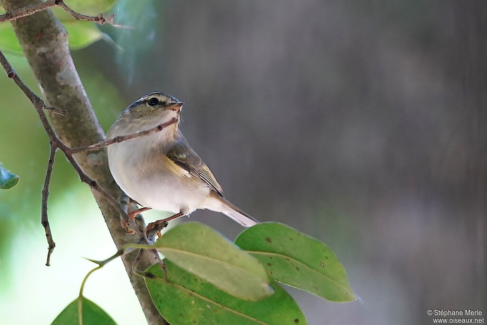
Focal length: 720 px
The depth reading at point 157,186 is 0.416m.
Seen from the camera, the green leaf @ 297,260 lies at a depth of 0.307m.
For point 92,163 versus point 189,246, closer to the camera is point 189,246.
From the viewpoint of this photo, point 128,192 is 0.395m away.
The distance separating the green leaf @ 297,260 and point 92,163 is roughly 0.138m.
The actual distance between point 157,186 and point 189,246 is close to 0.149m.
